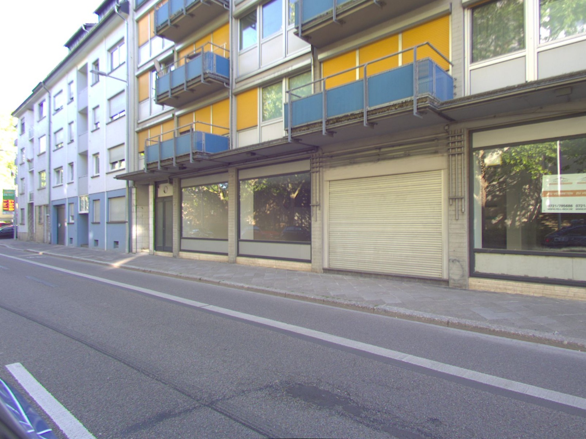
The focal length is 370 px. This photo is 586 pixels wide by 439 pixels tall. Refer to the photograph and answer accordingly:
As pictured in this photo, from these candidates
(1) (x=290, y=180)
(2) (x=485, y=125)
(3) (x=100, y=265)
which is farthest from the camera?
(3) (x=100, y=265)

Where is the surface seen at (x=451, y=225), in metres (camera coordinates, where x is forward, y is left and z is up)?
(7.91, -3.49, -0.13)

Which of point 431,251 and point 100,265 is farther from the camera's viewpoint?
point 100,265

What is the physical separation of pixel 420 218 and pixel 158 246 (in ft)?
41.9

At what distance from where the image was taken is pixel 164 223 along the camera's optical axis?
55.2 feet

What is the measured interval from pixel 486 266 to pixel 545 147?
2654 mm

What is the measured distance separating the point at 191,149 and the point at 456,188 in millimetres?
8523

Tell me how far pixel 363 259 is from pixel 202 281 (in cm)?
451

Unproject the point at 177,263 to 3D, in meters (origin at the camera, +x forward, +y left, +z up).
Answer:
(14.22, 4.43, -1.65)

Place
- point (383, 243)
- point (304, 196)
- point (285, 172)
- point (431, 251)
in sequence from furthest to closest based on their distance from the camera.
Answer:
point (304, 196) > point (285, 172) > point (383, 243) > point (431, 251)

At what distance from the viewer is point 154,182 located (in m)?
17.3

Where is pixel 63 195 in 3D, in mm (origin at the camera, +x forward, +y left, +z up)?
(27067, 16595, 1687)

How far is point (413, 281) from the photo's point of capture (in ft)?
28.0

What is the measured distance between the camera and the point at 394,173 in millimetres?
8925

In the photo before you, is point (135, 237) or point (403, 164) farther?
point (135, 237)

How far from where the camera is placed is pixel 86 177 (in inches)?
1006

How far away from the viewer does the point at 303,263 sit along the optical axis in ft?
36.3

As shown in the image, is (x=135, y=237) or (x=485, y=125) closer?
(x=485, y=125)

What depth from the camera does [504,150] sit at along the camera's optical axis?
25.1 feet

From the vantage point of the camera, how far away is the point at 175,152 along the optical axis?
43.5ft

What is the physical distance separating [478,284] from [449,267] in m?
0.68

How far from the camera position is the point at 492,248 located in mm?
7434

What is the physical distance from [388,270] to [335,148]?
355 centimetres
